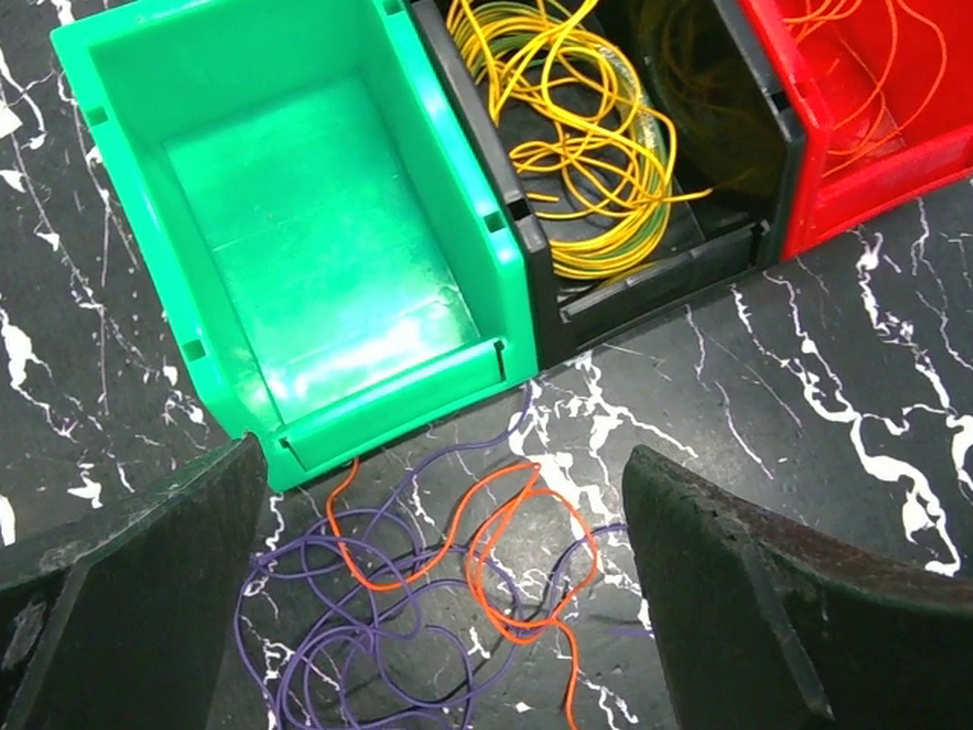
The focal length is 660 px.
the green bin at (303, 228) forward offset from the fingertips along the gripper's pointing direction (centimeters): 16.2
the green bin at (303, 228) side relative to gripper (left/right): left
